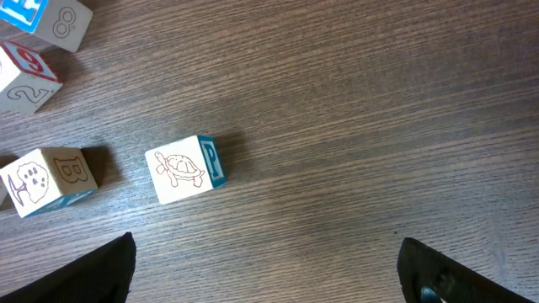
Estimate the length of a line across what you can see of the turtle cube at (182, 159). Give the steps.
Physical size ≈ 2.9 cm
Edge pixels: (177, 141), (194, 194)
Size in pixels = √((194 - 177)² + (194 - 141)²) = 56 px
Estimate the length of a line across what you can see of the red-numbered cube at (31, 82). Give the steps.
Physical size ≈ 3.9 cm
Edge pixels: (31, 50), (31, 112)
Size in pixels = 112 - 50 = 62 px
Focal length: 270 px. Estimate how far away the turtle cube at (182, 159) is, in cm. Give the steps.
Distance = focal length × physical size / size in pixels = 270 × 2.9 / 56 = 14.0 cm
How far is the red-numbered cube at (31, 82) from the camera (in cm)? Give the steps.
Distance = focal length × physical size / size in pixels = 270 × 3.9 / 62 = 17.0 cm
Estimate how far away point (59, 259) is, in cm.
18.2
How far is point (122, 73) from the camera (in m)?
0.177
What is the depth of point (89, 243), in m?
0.180
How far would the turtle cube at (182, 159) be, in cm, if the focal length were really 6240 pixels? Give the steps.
Distance = focal length × physical size / size in pixels = 6240 × 2.9 / 56 = 323.1 cm
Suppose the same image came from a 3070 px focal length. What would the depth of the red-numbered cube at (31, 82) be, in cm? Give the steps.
Distance = focal length × physical size / size in pixels = 3070 × 3.9 / 62 = 193.1 cm
